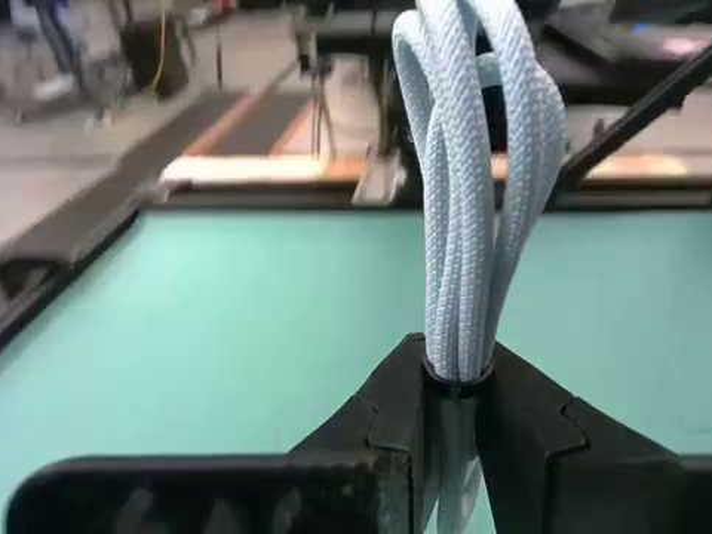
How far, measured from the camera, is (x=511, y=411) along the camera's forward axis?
74mm

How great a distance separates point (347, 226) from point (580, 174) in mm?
331

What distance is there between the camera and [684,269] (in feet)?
1.683

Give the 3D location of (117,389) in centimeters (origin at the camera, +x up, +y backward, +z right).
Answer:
(-10.6, -43.4, -20.4)

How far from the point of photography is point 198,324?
0.502 m

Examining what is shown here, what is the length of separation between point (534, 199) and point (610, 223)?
0.620m

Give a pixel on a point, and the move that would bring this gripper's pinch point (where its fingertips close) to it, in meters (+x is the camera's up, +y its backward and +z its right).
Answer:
[450, 371], offset (0.001, 0.023, -0.005)

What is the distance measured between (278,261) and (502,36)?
0.530 meters

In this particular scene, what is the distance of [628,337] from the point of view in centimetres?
43.4

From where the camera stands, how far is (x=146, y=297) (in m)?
0.553

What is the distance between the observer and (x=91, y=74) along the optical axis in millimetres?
4709

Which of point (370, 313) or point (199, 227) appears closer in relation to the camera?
point (370, 313)

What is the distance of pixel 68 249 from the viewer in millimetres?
613

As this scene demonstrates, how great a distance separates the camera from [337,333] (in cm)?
47.1

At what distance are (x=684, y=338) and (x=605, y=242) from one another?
0.181 meters

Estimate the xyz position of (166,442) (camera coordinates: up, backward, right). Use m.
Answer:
(-0.134, -0.381, -0.143)

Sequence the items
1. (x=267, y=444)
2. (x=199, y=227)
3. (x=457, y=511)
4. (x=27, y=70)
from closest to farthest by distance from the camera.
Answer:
(x=457, y=511), (x=267, y=444), (x=199, y=227), (x=27, y=70)

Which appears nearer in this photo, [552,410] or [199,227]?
[552,410]
